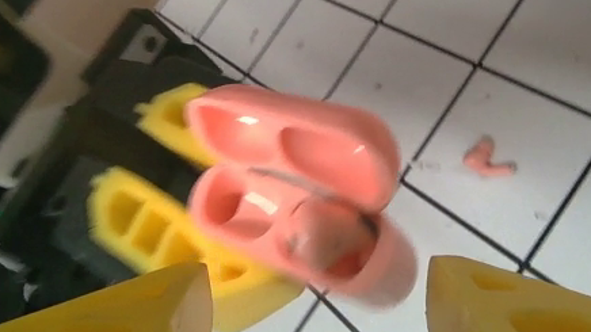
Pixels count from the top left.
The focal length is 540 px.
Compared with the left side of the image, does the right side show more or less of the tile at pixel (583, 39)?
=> More
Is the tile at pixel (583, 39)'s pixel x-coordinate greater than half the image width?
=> Yes
